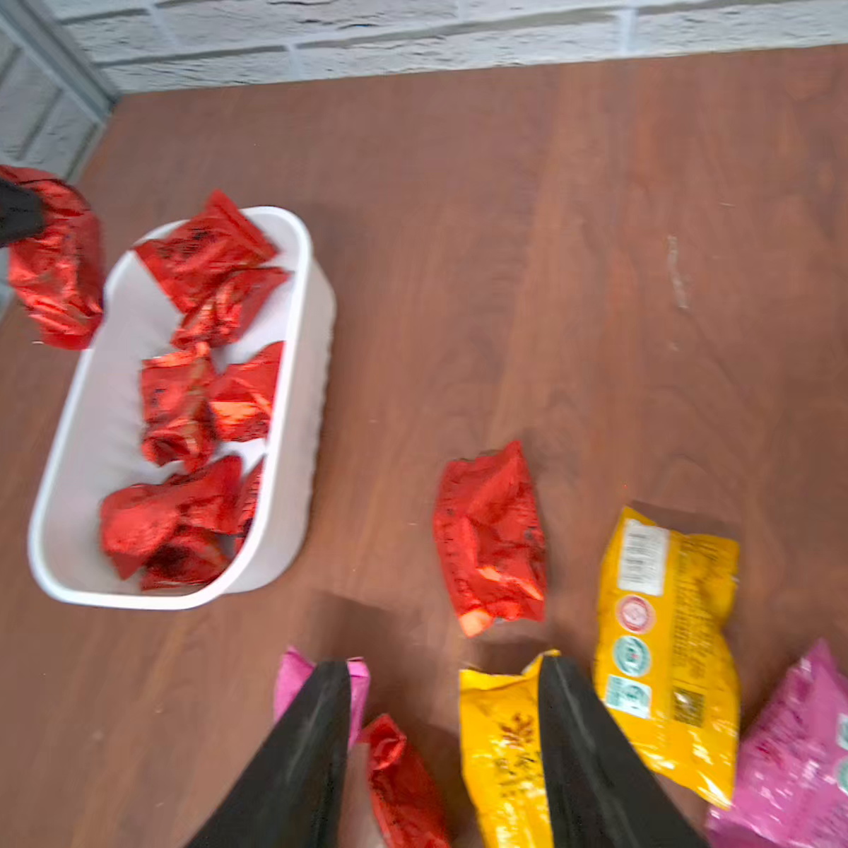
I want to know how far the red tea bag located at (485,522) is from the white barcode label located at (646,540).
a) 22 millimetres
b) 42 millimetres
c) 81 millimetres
c) 81 millimetres
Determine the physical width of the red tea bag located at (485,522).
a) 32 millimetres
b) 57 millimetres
b) 57 millimetres
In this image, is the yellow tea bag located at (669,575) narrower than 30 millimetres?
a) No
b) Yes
a) No
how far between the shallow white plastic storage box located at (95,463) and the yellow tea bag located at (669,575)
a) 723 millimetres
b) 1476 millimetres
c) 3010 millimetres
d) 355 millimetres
d) 355 millimetres
